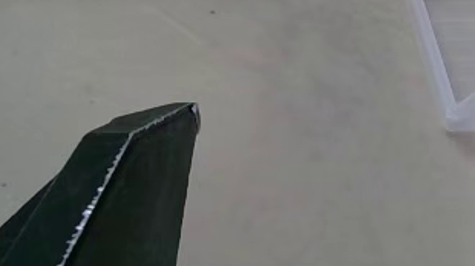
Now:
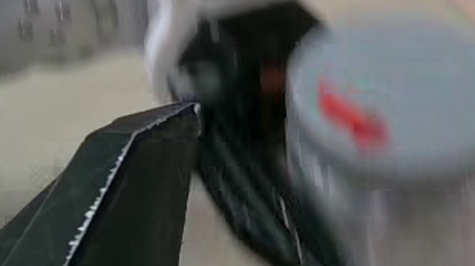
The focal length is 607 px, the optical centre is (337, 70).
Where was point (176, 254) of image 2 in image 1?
on the gripper
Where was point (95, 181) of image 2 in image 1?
on the gripper
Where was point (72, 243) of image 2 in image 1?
on the gripper
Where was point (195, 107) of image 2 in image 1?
on the gripper
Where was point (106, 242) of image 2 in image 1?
on the gripper
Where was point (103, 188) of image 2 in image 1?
on the gripper
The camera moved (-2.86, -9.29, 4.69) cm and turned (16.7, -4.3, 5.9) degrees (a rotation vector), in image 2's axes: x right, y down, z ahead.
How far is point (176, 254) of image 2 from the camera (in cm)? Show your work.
Match in image 1: it moves with the camera, so can't triangulate
Depth ~ 8.9 cm
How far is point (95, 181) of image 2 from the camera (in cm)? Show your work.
Match in image 1: it moves with the camera, so can't triangulate
Depth ~ 6.8 cm
